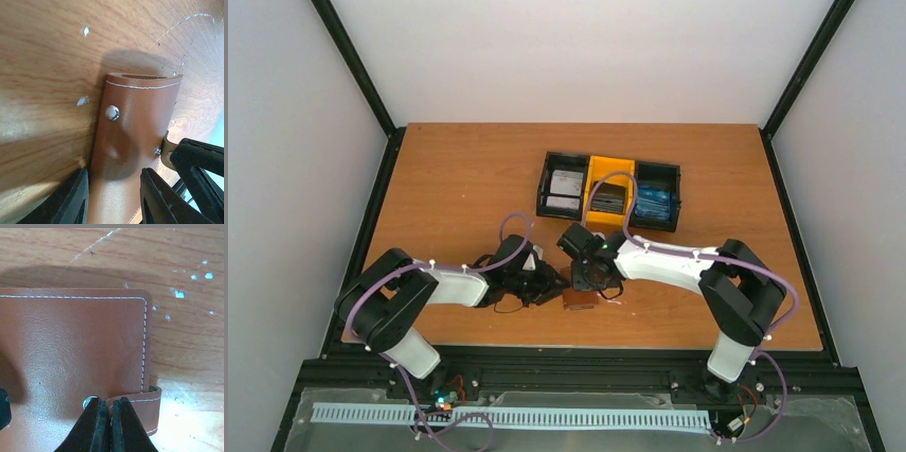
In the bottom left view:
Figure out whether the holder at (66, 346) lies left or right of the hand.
Left
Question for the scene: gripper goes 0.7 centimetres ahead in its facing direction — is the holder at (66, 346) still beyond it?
Yes
